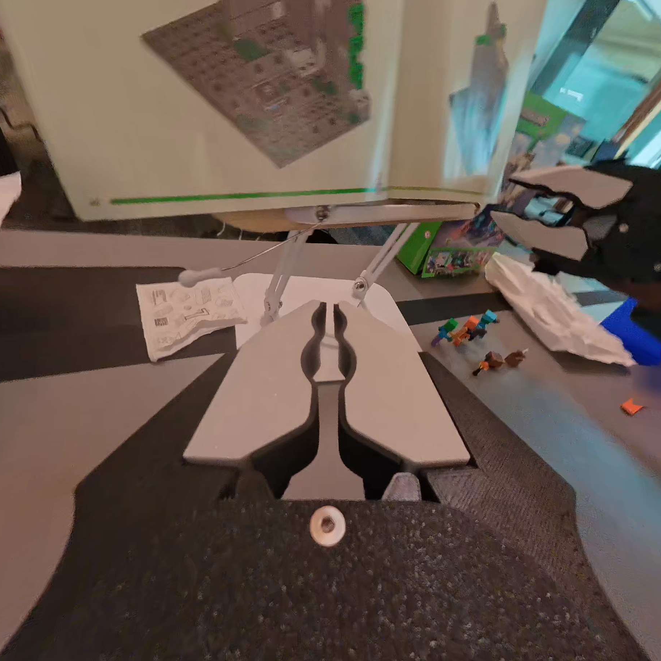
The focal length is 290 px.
**Guess how far the spot at pixel (581,174) is from the lens. Use inches. Round it.**
10 inches

**need distance the spot at pixel (504,320) to the spot at pixel (553,32)
Use inches. Round it.**
259 inches

**Which is the more faraway one, the spot at pixel (595,125) or the spot at pixel (657,287)?**
the spot at pixel (595,125)

